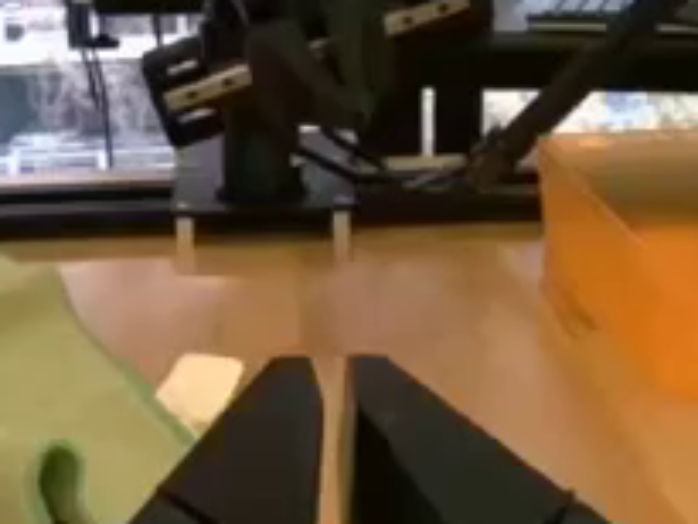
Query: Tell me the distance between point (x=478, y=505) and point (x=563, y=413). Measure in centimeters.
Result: ~46.2 centimeters
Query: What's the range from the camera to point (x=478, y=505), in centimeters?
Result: ~7.4 centimeters
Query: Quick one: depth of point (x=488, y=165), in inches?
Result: ~31.5 inches
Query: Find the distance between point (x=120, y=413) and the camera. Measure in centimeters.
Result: ~51.9 centimeters
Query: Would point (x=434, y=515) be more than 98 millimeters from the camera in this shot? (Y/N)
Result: N
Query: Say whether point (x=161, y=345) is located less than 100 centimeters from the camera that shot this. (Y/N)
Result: Y
